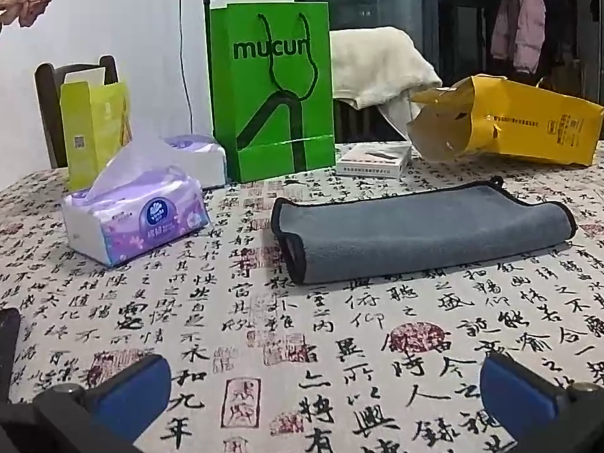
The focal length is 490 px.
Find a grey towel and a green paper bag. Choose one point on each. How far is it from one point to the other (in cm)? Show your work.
Grey towel: pixel (420, 232), depth ~ 47.4 cm
Green paper bag: pixel (273, 88), depth ~ 71.2 cm
Difference across the image ~ 28.2 cm
Depth difference = 71.2 - 47.4 = 23.8 cm
Straight-line distance = sqrt(difference across the image**2 + depth difference**2) = sqrt(28.2**2 + 23.8**2) = 36.9 cm
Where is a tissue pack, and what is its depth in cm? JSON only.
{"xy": [133, 219], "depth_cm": 46.9}
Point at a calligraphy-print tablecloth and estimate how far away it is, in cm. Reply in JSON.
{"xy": [329, 364], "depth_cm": 31.9}
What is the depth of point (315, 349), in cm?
33.4
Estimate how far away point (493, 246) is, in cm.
44.5
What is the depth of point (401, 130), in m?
1.64
